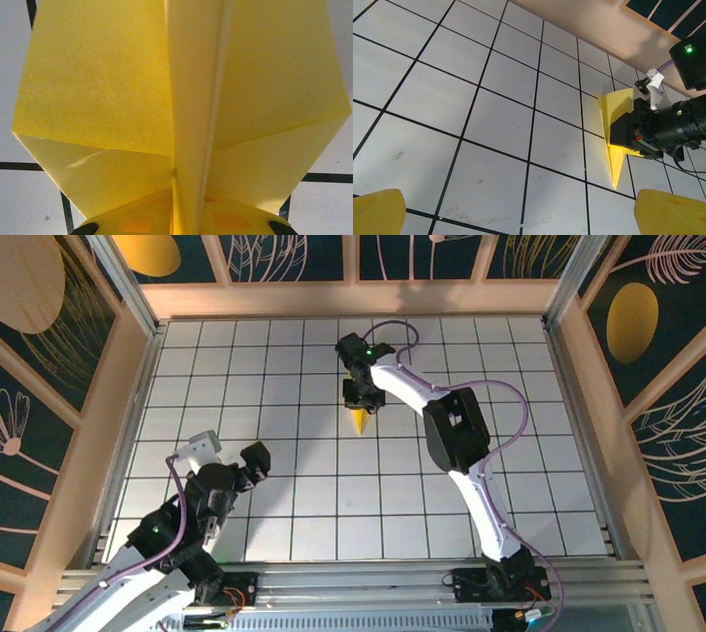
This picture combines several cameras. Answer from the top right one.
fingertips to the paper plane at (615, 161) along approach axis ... 24.8 centimeters.
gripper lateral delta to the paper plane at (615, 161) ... 16.5 centimeters right.
